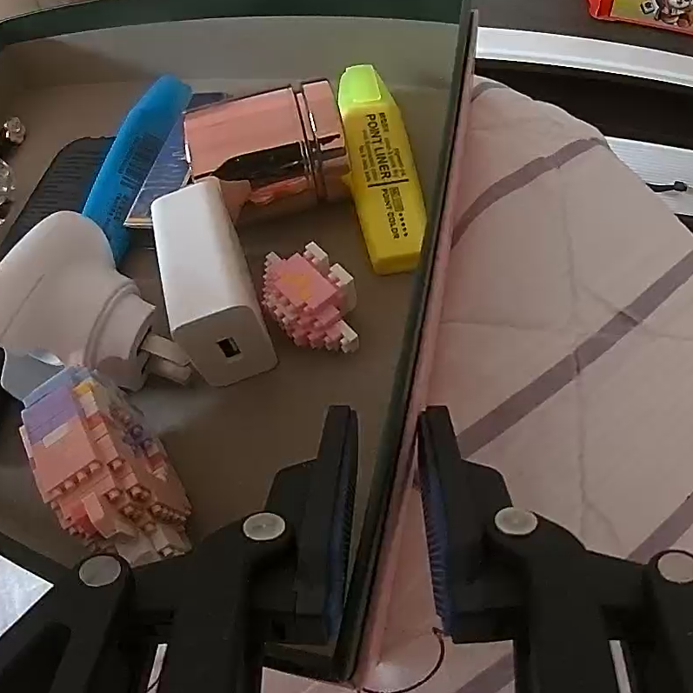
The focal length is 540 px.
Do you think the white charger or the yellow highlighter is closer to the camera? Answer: the white charger
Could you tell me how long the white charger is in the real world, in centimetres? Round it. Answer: ~6 centimetres
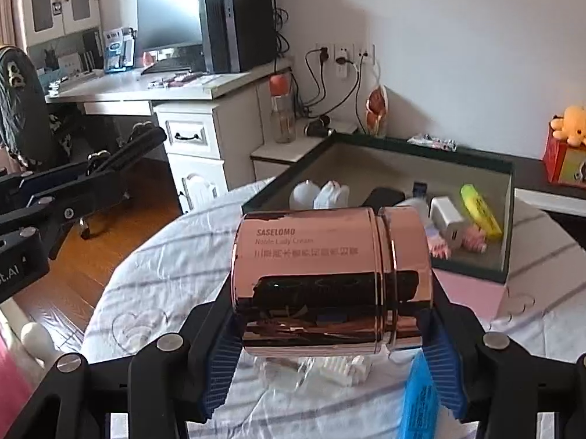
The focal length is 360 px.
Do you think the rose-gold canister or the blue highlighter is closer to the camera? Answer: the rose-gold canister
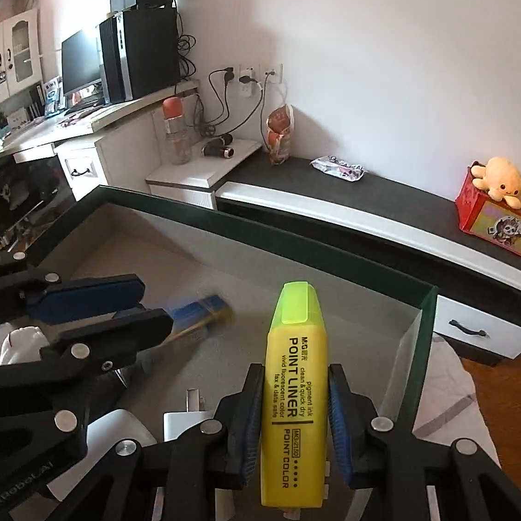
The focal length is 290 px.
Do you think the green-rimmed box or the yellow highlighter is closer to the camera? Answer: the yellow highlighter
